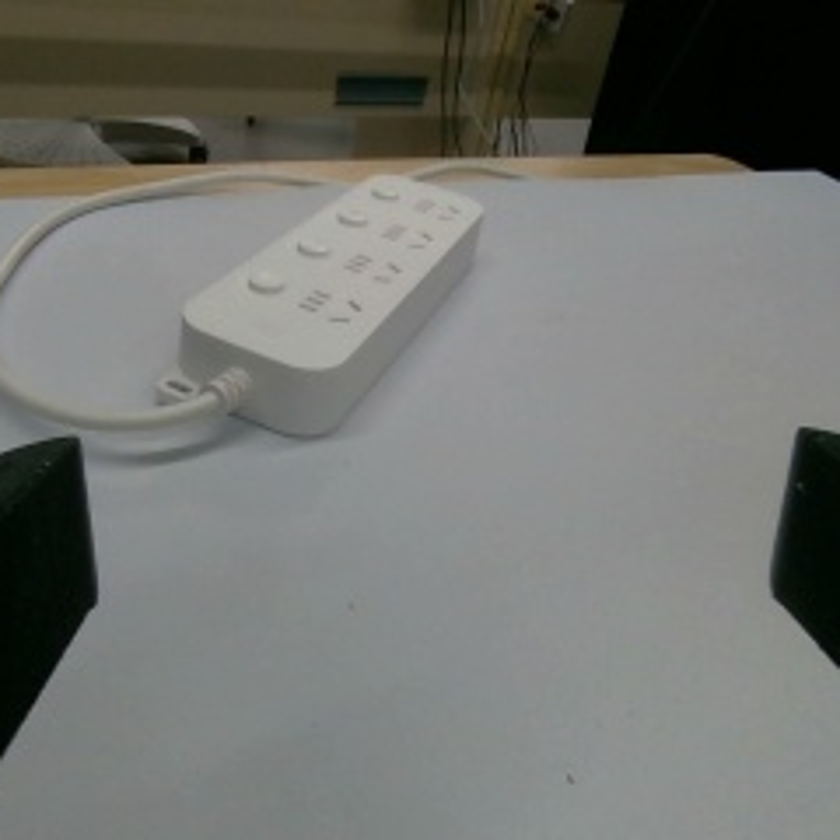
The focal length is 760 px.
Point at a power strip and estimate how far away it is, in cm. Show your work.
Pixel: (341, 299)
Endpoints: (271, 245), (401, 351)
Span in the image = √((401 - 271)² + (351 - 245)²) = 168 px
Actual span ≈ 7.4 cm
Distance from the camera = focal length × actual span / span in the image = 760 × 7.4 / 168 = 33.5 cm
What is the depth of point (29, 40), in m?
1.32
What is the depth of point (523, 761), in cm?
19.3
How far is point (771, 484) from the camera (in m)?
0.30
